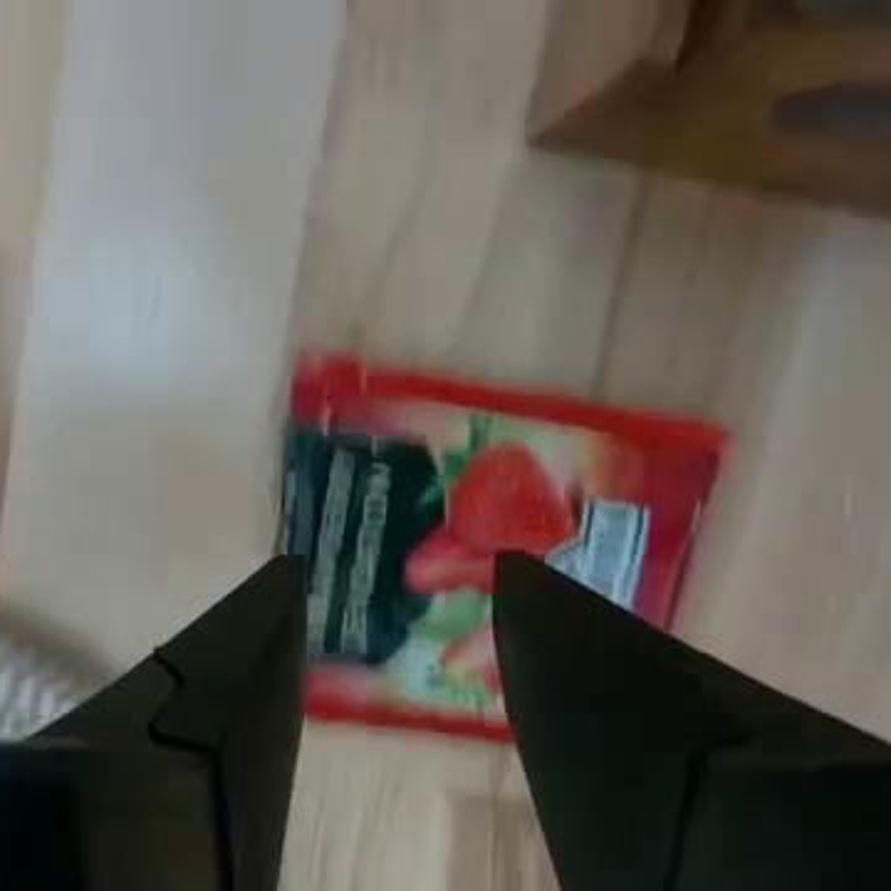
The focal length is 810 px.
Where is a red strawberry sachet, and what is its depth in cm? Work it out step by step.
Location: (444, 471)
Edges: (450, 730), (512, 392)
Size in the image = √((512 − 450)² + (730 − 392)²) = 344 px
True size ≈ 6.2 cm
Depth = focal length × true size / size in the image = 810 × 6.2 / 344 = 14.6 cm
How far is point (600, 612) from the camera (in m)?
0.084
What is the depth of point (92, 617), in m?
0.144
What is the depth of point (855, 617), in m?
0.147
